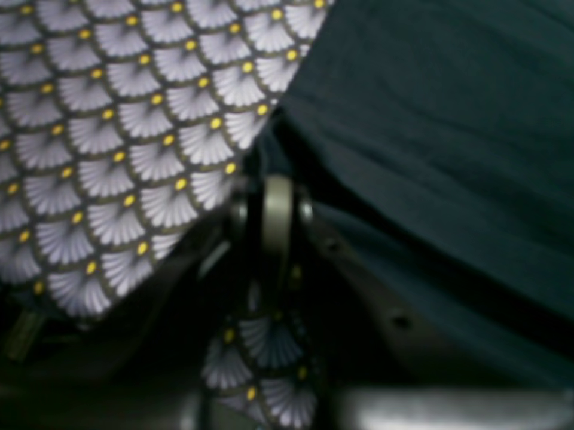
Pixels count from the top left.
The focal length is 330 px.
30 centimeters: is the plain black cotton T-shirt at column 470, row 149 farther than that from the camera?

no

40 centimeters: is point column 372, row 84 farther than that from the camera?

no

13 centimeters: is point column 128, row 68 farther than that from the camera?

yes

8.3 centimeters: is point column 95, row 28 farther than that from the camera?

yes

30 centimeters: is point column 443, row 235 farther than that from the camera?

no

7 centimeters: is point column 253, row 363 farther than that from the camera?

yes

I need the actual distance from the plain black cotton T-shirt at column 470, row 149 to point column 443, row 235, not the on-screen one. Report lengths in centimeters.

5.3 centimeters

